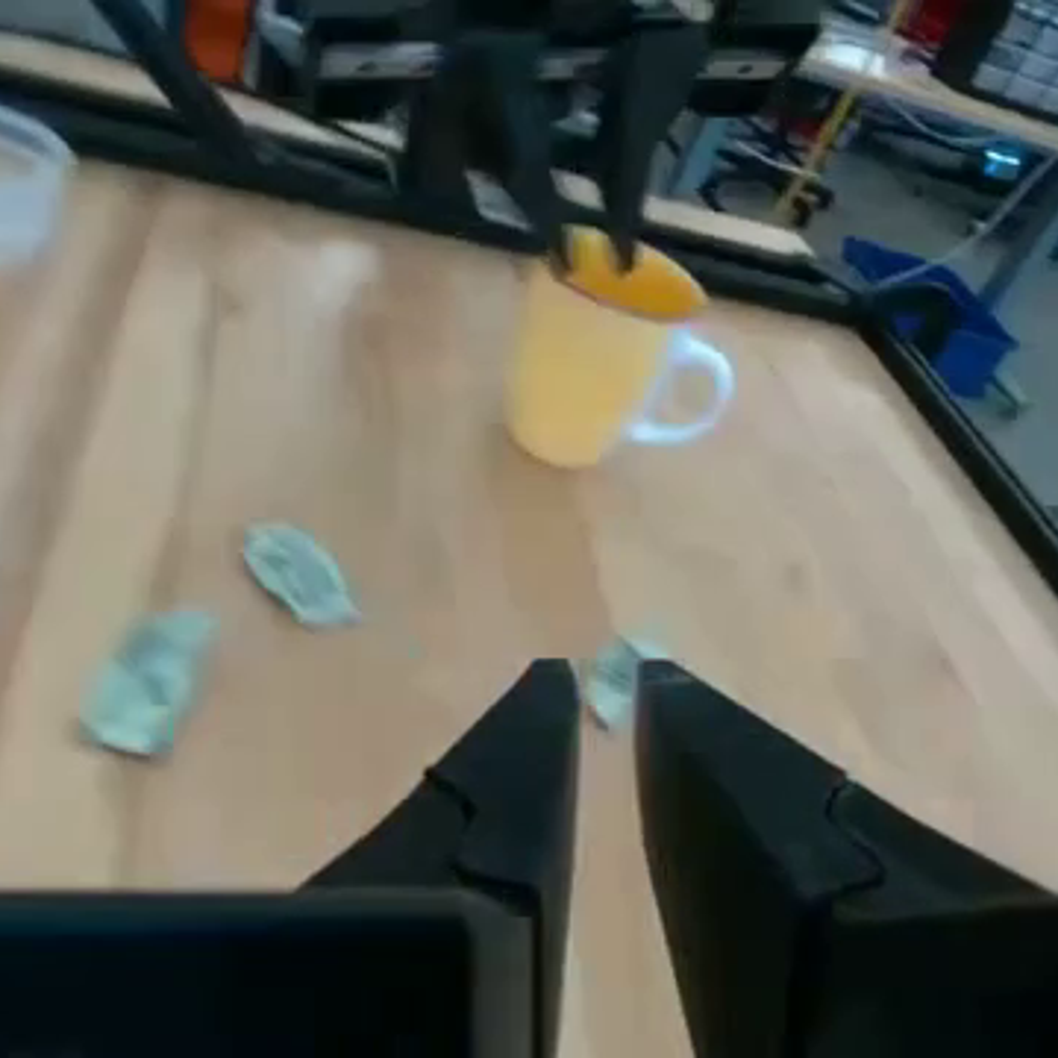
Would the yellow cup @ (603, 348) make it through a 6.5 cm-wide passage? No
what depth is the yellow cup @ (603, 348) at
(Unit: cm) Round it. About 45 cm from the camera.
